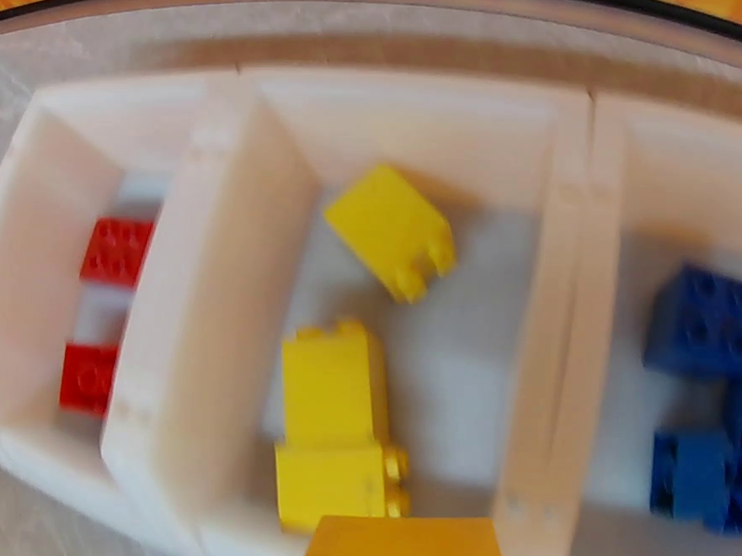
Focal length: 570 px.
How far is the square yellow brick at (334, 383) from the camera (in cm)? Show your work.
Physical span ≈ 4.0 cm
Edges: (332, 330), (337, 445)
Span in the image = √((337 - 332)² + (445 - 330)²) = 115 px
Depth = focal length × physical span / span in the image = 570 × 4.0 / 115 = 19.8 cm
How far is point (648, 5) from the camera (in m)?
0.263
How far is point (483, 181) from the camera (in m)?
0.210
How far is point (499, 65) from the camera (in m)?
0.258
